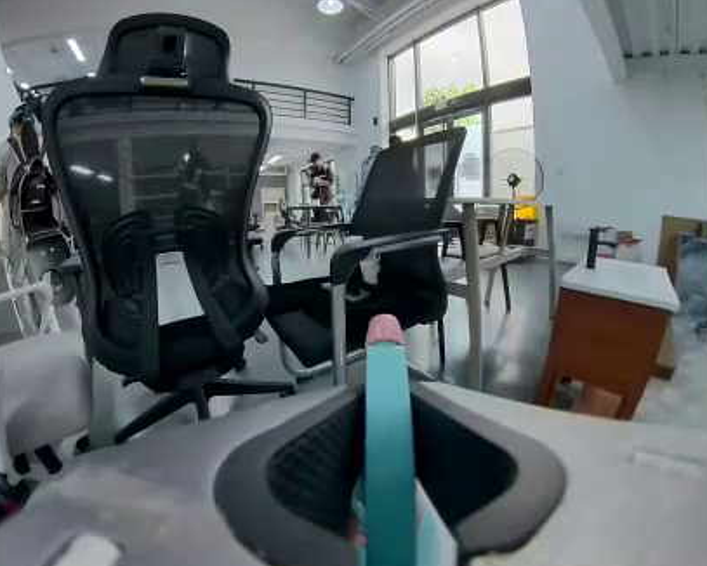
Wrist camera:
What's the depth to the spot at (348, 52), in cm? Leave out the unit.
445.3
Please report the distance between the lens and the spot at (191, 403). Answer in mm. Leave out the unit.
782
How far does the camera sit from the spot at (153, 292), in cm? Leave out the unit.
49.2
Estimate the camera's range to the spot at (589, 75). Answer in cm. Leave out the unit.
182.3
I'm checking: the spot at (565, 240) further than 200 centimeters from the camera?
yes
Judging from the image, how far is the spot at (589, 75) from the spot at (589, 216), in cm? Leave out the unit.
177.2
